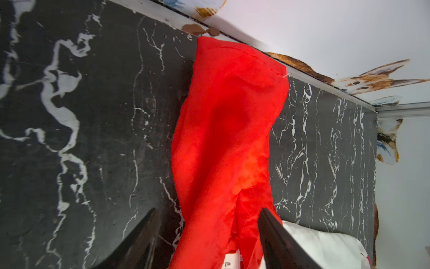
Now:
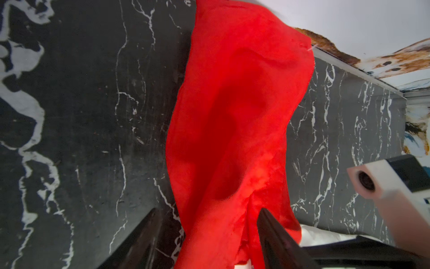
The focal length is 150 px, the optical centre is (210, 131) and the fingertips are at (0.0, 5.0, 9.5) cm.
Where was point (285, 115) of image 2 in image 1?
[266, 127]
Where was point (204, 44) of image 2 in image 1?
[203, 73]
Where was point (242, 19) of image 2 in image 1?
[231, 56]
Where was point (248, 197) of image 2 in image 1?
[237, 194]
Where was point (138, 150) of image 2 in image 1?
[148, 153]
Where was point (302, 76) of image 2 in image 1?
[279, 97]
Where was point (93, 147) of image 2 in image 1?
[113, 151]
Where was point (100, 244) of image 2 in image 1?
[115, 231]
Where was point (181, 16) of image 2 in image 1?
[185, 48]
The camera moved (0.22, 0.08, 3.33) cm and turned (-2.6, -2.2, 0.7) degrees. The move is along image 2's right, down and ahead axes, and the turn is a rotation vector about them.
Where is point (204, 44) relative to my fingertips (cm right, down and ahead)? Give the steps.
Same point in image 1: (203, 73)
Lens distortion: small
Corrected for the turn = (203, 73) rotated by (2.6, 2.2, -0.7) degrees = (208, 65)
Disparity in y = 65 - 44 = 21 px
Pixels from centre = 65 - 131 = -66 px
Depth = (focal length * move down - pixels from centre * move ahead) / disparity = (150 * 0.08 - (-66) * 3.33) / 21 = (12 - (-219.78)) / 21 = 231.78 / 21 = 11.0 cm
Right of the camera ~ -0.4 cm
Down from the camera ~ -6.0 cm
From the fingertips = (right, down, depth) - fingertips = (-0.4, -6.0, 11.0) - (0.0, 5.0, 9.5) = (-0.4, -11.0, 1.5) cm
Between the fingers? no
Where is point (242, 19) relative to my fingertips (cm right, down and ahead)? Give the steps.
Same point in image 1: (231, 56)
Lens distortion: small
Corrected for the turn = (231, 56) rotated by (2.6, 2.2, -0.7) degrees = (237, 46)
Disparity in y = 46 - 19 = 27 px
Pixels from centre = 46 - 131 = -85 px
Depth = (focal length * move down - pixels from centre * move ahead) / disparity = (150 * 0.08 - (-85) * 3.33) / 27 = (12 - (-283.05)) / 27 = 295.05 / 27 = 10.9 cm
Right of the camera ~ 2.3 cm
Down from the camera ~ -7.6 cm
From the fingertips = (right, down, depth) - fingertips = (2.3, -7.6, 10.9) - (0.0, 5.0, 9.5) = (2.3, -12.6, 1.4) cm
Between the fingers? no
